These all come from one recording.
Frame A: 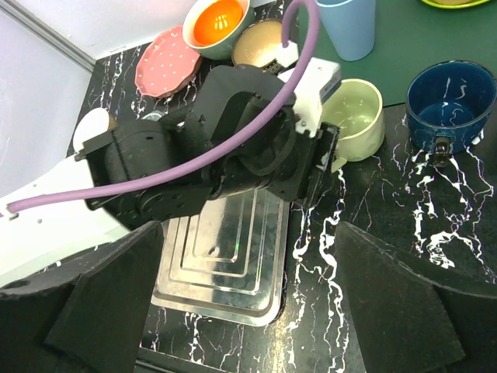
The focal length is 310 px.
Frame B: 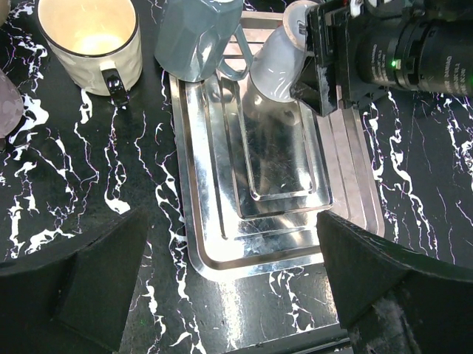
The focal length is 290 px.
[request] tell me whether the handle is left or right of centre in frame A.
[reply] Right.
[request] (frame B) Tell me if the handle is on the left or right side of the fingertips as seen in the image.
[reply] Left.
